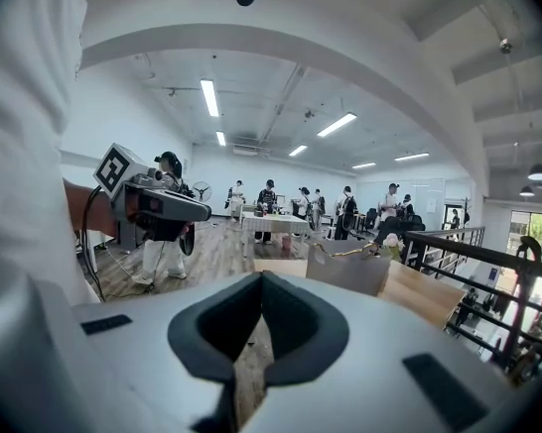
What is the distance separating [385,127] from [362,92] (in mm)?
1814

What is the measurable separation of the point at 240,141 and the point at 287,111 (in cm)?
240.8

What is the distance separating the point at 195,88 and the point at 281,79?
1678mm

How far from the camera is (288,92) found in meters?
2.50

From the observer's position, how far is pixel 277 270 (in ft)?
2.85

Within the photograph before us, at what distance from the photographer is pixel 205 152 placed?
528.9cm

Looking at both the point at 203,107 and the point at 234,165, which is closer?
the point at 203,107

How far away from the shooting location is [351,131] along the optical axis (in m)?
4.01

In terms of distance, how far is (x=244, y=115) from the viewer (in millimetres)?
3525

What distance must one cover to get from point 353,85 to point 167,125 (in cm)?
456.6

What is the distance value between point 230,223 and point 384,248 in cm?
484.0

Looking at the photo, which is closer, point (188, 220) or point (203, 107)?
point (188, 220)

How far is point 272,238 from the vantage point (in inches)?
161.02

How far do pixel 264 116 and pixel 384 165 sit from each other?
16.834ft

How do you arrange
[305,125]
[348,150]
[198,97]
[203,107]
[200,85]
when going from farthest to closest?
[348,150], [305,125], [203,107], [198,97], [200,85]

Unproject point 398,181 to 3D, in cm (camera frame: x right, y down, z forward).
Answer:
(482.6, -118.6, 462.2)

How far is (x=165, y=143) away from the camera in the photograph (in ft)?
10.35

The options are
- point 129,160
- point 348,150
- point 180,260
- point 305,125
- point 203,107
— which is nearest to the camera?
point 129,160

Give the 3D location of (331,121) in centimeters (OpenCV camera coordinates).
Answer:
(176.6, -269.0, 365.0)

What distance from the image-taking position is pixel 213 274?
1.99 metres

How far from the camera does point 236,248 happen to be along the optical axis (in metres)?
3.10

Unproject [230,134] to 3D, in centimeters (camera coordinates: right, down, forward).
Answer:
(-142.6, -293.2, 474.2)

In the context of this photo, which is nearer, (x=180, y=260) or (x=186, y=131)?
(x=180, y=260)
